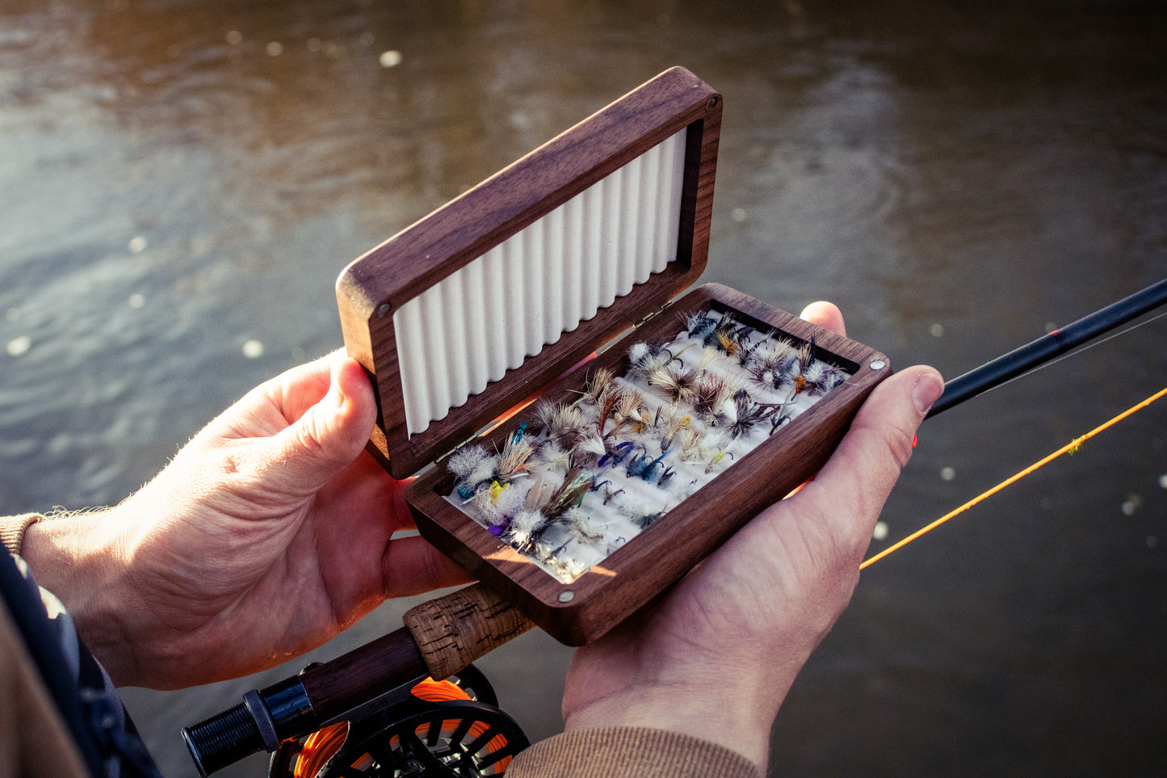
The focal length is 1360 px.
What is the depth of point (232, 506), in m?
0.42
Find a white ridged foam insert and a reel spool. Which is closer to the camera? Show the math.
White ridged foam insert: pixel (538, 284), depth: about 43.3 cm
Reel spool: pixel (411, 738), depth: about 38.7 cm
Comparison: 38.7 < 43.3
Closer to the camera: reel spool
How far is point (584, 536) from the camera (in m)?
0.40
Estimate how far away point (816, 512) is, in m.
0.41
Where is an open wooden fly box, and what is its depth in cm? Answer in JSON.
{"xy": [618, 409], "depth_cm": 43.7}
